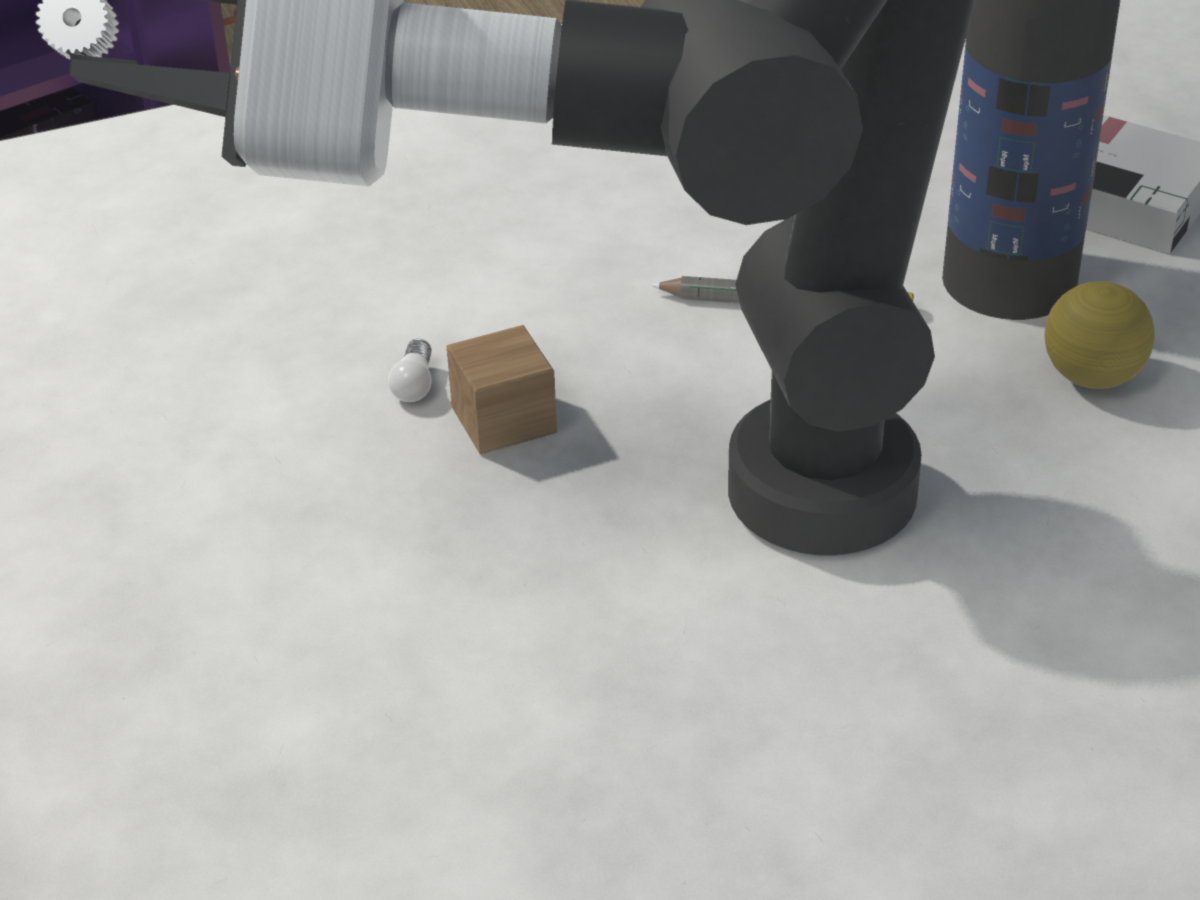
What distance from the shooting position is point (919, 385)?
3.227 ft

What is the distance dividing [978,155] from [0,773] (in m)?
0.59

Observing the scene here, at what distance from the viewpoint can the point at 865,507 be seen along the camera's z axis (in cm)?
101.4

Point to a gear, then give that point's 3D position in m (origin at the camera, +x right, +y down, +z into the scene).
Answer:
(82, 35), at (-0.196, -0.157, 0.805)

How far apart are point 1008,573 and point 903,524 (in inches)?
2.22

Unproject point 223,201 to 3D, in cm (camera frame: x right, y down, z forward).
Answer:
(-22.9, -15.1, 128.9)

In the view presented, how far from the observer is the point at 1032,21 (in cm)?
106.3

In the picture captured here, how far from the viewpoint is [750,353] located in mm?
1161

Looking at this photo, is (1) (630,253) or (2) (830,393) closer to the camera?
(2) (830,393)

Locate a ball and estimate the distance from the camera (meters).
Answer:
(1099,335), 1.092 meters

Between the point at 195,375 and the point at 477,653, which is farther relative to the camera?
the point at 195,375

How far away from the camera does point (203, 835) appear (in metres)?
0.91

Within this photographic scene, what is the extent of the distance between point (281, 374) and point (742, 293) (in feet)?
0.93

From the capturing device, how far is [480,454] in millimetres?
1099

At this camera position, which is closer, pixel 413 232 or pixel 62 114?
pixel 413 232

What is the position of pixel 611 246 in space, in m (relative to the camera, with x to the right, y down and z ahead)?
(0.007, -0.119, 1.243)

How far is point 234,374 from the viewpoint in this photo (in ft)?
3.79

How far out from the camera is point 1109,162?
1247 mm

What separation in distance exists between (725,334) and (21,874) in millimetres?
485
